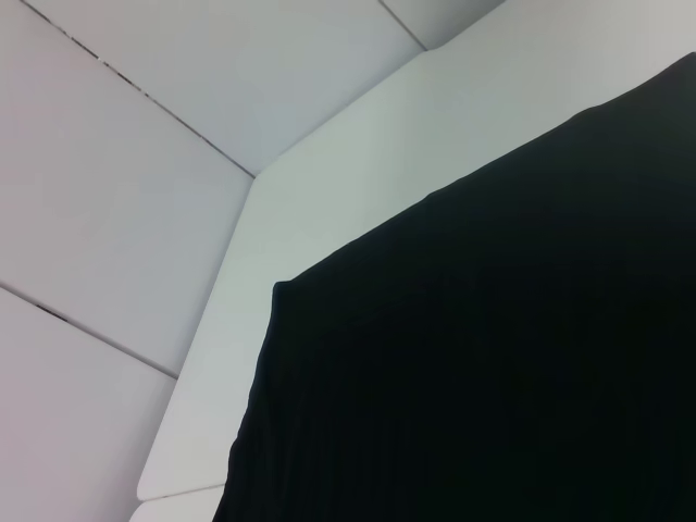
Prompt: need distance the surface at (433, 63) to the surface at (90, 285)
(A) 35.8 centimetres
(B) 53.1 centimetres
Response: (B)

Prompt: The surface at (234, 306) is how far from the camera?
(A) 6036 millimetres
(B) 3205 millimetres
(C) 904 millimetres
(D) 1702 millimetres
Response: (C)

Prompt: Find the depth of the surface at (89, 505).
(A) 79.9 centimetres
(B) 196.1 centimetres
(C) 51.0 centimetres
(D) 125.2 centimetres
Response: (A)

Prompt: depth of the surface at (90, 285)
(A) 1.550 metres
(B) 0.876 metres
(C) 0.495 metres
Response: (B)

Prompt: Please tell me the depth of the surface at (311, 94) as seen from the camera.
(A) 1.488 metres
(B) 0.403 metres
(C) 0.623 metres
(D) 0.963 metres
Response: (D)

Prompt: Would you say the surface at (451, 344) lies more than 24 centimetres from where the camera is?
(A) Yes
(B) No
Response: (A)

